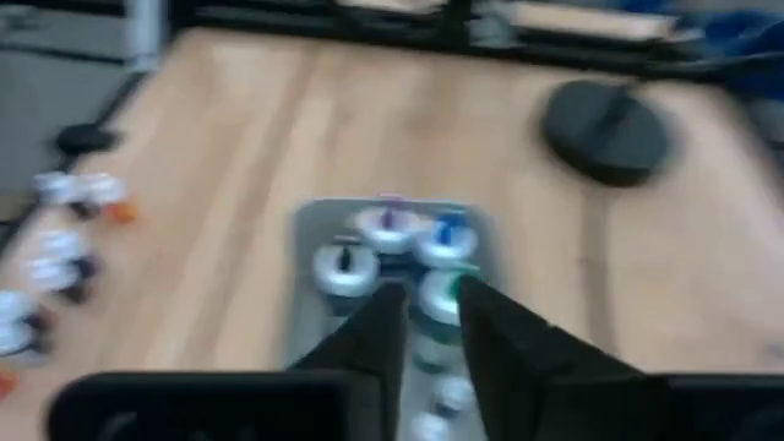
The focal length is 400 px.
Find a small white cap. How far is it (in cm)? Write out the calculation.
Pixel: (55, 276)
Edges: (53, 260), (53, 290)
Size in pixels = 290 − 260 = 30 px
Real size ≈ 2.1 cm
Depth = focal length × real size ÷ size in pixels = 400 × 2.1 ÷ 30 = 28.0 cm
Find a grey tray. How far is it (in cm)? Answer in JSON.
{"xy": [322, 216], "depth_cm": 26.8}
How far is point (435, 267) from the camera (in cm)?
23.3
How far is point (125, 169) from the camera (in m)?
0.372
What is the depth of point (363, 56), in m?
0.513
